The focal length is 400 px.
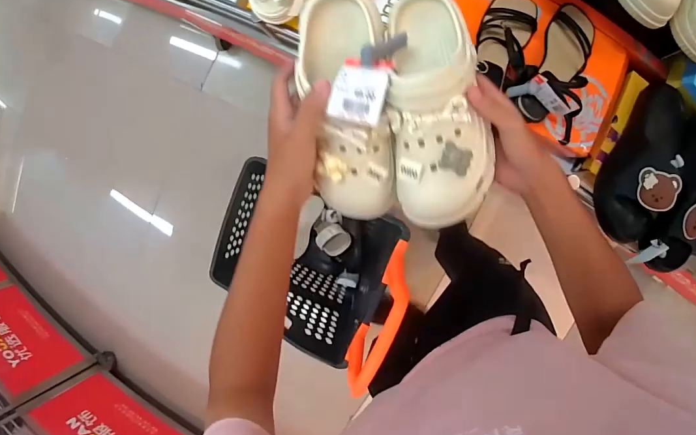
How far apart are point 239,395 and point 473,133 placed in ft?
1.17

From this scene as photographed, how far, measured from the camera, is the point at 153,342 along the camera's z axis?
1.81 metres

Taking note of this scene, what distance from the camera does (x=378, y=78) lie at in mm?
342

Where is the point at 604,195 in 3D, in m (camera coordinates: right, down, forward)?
(0.412, -0.025, 0.547)

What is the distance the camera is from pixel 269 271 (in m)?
0.39

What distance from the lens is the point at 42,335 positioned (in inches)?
61.72

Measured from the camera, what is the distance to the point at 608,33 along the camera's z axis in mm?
532

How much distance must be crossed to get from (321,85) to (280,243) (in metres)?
0.16

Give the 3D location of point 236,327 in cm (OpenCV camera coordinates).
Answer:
(-11.3, 11.6, 39.4)

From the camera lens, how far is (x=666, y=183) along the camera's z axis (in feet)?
1.47

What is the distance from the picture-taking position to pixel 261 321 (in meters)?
0.40

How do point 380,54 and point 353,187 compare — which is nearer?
point 380,54

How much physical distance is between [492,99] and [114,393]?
204.2 cm

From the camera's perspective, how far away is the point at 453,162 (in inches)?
13.89

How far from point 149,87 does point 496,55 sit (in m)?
1.76

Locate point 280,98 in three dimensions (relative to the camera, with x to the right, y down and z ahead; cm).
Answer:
(-6.9, -12.2, 39.5)

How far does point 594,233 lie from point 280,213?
33.0 cm

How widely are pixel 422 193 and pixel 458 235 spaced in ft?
3.45

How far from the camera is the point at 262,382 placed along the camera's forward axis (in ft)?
1.31
